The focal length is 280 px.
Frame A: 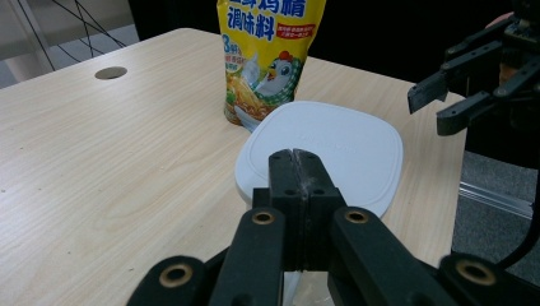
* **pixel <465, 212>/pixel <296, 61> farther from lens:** Pixel <465, 212>
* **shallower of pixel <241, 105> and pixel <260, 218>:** Pixel <260, 218>
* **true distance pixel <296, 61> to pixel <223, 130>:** 12.2 cm
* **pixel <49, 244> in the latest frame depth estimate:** 22.1 cm
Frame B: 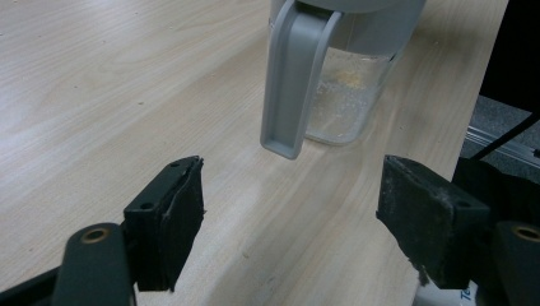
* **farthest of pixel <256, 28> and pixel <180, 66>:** Pixel <256, 28>
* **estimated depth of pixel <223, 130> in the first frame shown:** 34.3 cm
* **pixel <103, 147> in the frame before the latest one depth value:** 31.3 cm
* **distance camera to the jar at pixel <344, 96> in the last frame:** 15.3 cm
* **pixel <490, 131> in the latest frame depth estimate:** 113.3 cm
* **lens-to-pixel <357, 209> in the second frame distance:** 15.7 cm
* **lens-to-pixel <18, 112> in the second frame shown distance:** 18.7 cm
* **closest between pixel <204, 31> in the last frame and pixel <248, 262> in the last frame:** Pixel <248, 262> in the last frame
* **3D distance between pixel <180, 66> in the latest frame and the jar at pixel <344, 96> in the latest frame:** 14.5 cm
